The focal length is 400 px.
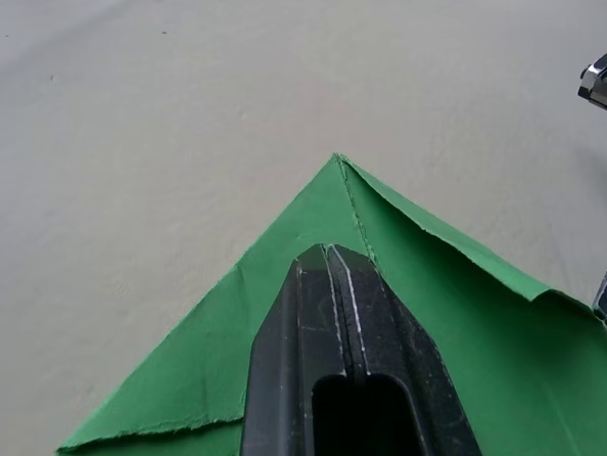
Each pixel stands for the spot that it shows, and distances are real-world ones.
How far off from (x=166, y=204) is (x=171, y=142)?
2.4 cm

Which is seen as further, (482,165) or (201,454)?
(482,165)

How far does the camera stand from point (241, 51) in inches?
6.12

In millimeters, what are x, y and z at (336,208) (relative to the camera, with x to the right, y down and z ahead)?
(10, -6, 118)

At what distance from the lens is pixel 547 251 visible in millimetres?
136

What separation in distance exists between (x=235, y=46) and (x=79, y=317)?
4.59 inches

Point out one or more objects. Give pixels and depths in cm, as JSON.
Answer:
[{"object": "point", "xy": [338, 158], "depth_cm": 13.2}]

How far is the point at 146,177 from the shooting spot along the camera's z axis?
0.112 meters

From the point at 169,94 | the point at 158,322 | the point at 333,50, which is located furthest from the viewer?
the point at 333,50

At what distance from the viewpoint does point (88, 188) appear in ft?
0.346

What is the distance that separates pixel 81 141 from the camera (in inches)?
4.50

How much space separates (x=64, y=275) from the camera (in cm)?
9.0

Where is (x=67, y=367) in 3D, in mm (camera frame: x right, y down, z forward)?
(-48, 28, 79)

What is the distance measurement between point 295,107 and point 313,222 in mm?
51

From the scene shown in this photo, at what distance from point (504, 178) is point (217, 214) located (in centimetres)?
11.1

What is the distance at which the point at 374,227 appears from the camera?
116mm

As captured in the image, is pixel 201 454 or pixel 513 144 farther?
pixel 513 144

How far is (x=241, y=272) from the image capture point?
0.102m
